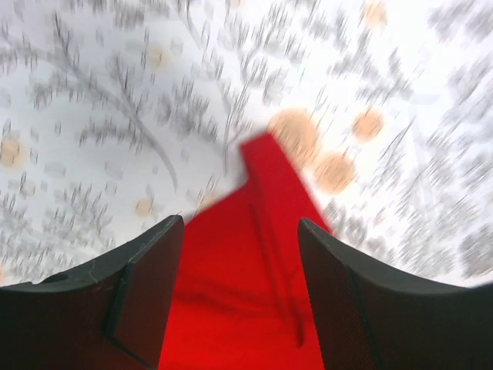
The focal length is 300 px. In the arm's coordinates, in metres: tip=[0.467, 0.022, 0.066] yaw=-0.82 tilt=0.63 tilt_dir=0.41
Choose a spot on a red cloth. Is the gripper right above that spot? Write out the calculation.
Red cloth: at (240, 314)
Spot straight below the gripper: (220, 193)
Offset right in the picture ≈ 0.013 m
Offset up in the picture ≈ -0.096 m
Picture right, in the arm's axes = (cos(yaw), sin(yaw)) = (cos(-0.82), sin(-0.82)) = (0.682, -0.731)
Picture up, in the arm's axes = (-sin(yaw), cos(yaw)) = (0.731, 0.682)
Move = offset right · picture right + offset up · picture up = 0.013 · (0.682, -0.731) + (-0.096) · (0.731, 0.682) = (-0.061, -0.075) m
New position = tip + move = (0.467, 0.022) + (-0.061, -0.075) = (0.406, -0.053) m
Length of the move = √((-0.061)² + (-0.075)²) = 0.097 m
Lined up (within 0.02 m)? 0.097 ≥ 0.02, so no
